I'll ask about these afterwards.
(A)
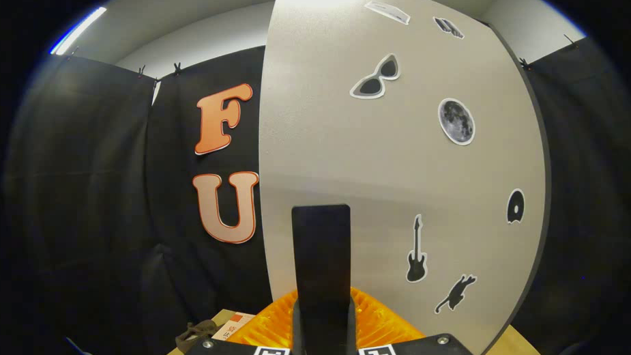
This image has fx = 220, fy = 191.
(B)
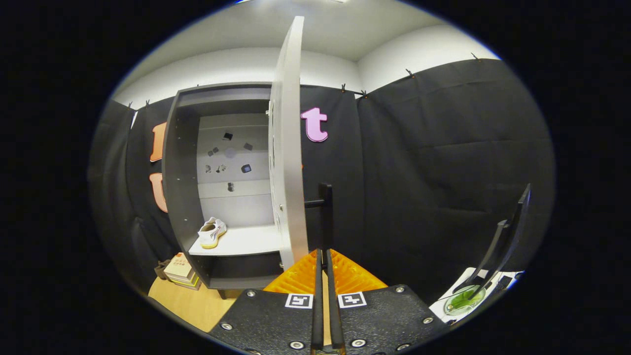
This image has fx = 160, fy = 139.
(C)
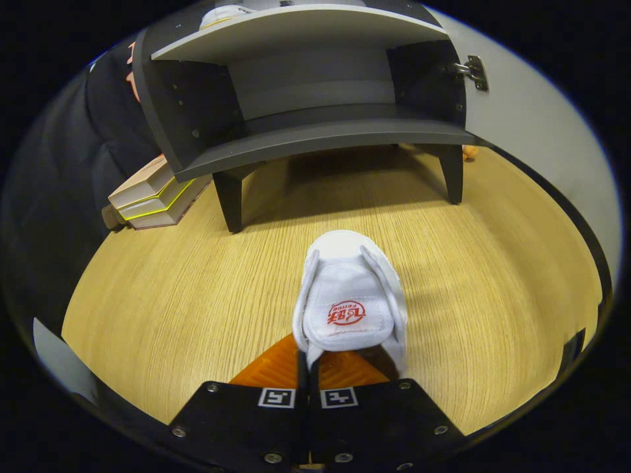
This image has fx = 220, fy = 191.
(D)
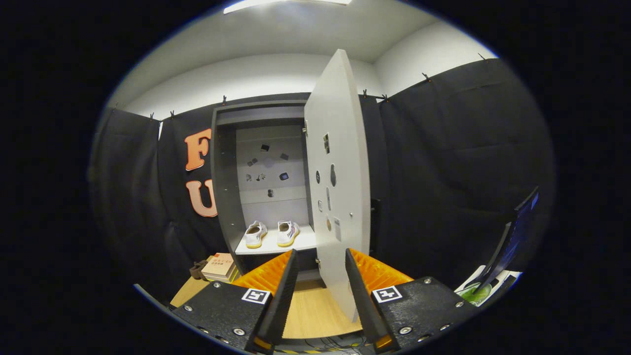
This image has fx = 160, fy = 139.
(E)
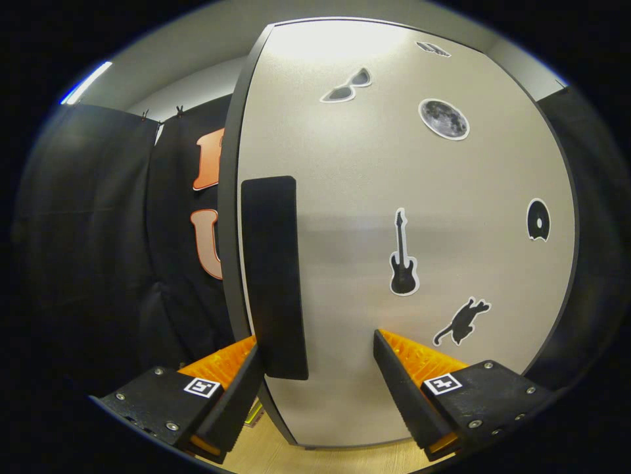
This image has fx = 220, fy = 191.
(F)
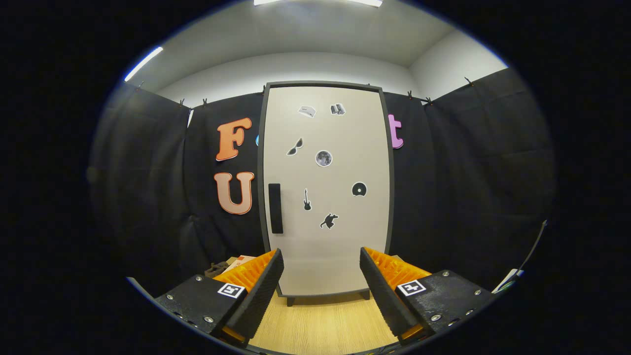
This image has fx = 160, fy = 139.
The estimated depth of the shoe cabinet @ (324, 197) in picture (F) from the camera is 40.9 centimeters.
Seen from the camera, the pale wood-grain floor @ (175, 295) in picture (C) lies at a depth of 21.3 centimeters.
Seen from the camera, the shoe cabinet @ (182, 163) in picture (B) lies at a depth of 41.4 centimeters.
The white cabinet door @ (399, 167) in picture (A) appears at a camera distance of 16.8 centimeters.
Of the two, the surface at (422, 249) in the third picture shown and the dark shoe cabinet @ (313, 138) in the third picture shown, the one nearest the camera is the dark shoe cabinet @ (313, 138) in the third picture shown.
